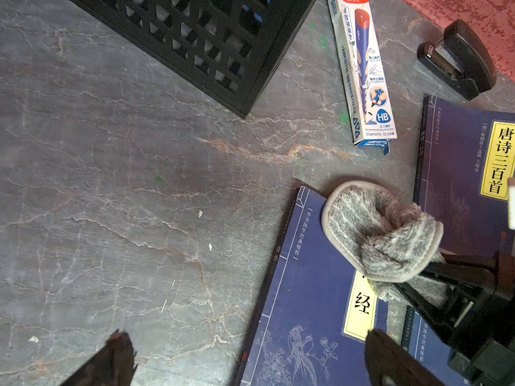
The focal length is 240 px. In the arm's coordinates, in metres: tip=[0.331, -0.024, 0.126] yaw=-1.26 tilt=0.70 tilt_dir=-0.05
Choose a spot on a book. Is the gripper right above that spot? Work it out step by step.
Book: pixel (302, 377)
Spot straight below the gripper: (210, 295)
Error right in the picture ≈ 0.081 m
Error up in the picture ≈ -0.067 m
Picture right, in the arm's axes = (cos(yaw), sin(yaw)) = (cos(-1.26), sin(-1.26)) = (0.306, -0.952)
Picture up, in the arm's axes = (-sin(yaw), cos(yaw)) = (0.952, 0.306)
Move = error right × picture right + error up × picture up = 0.081 × (0.306, -0.952) + (-0.067) × (0.952, 0.306) = (-0.039, -0.098) m
Goal = tip + move = (0.331, -0.024) + (-0.039, -0.098) = (0.292, -0.122) m
Distance to move = √((-0.039)² + (-0.098)²) = 0.105 m
Lined up (within 0.02 m)? 0.105 ≥ 0.02, so no
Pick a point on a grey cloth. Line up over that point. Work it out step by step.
Grey cloth: pixel (386, 237)
Spot straight below the gripper: (210, 295)
Error right in the picture ≈ 0.149 m
Error up in the picture ≈ 0.048 m
Picture right, in the arm's axes = (cos(yaw), sin(yaw)) = (cos(-1.26), sin(-1.26)) = (0.306, -0.952)
Picture up, in the arm's axes = (-sin(yaw), cos(yaw)) = (0.952, 0.306)
Move = error right × picture right + error up × picture up = 0.149 × (0.306, -0.952) + 0.048 × (0.952, 0.306) = (0.091, -0.127) m
Goal = tip + move = (0.331, -0.024) + (0.091, -0.127) = (0.422, -0.151) m
Distance to move = √(0.091² + (-0.127)²) = 0.156 m
Lined up already (within 0.02 m)? 0.156 ≥ 0.02, so no
